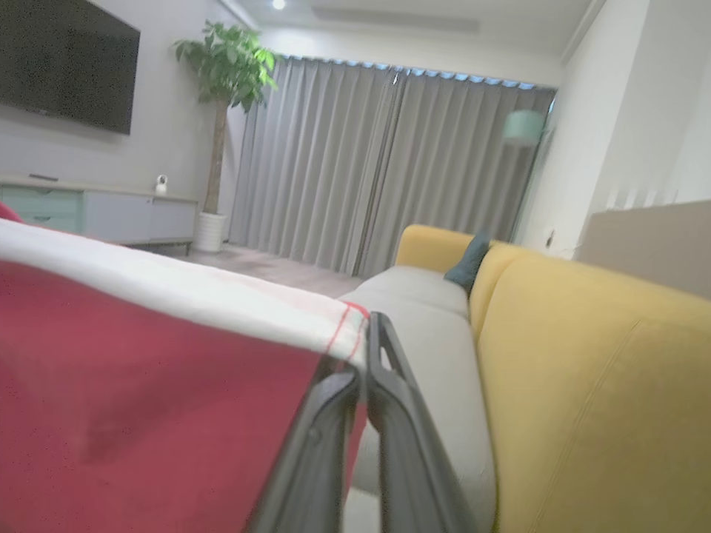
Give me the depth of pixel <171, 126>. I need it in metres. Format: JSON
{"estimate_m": 3.18}

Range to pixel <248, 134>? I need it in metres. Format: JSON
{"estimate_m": 4.18}

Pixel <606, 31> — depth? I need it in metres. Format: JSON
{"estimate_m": 2.12}

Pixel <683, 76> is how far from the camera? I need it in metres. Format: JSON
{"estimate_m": 1.47}

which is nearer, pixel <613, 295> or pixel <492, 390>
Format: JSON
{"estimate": "pixel <613, 295>"}

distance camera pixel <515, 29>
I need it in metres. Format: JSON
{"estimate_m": 3.13}

